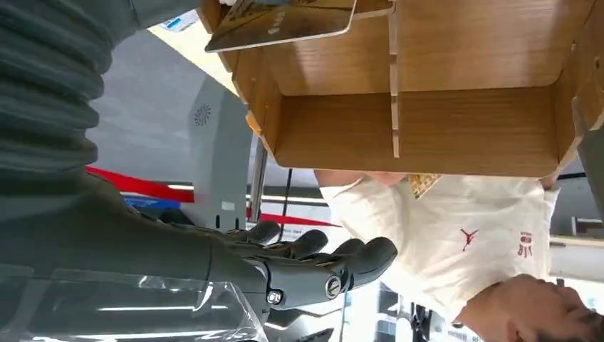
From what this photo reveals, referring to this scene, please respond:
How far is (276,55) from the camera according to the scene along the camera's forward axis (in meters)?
0.23

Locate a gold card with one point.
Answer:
(284, 23)

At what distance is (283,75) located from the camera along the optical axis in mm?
243

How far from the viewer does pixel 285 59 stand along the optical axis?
0.23 metres

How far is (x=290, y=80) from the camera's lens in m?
0.25

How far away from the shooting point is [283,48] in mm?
217

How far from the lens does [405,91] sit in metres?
0.23

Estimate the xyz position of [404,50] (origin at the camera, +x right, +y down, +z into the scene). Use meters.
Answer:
(0.066, -0.079, 0.198)

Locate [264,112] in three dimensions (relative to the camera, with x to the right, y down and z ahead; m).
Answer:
(-0.029, -0.046, 0.234)

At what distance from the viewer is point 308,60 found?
0.22 metres

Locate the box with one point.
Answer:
[427,128]

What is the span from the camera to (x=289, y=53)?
0.22 metres
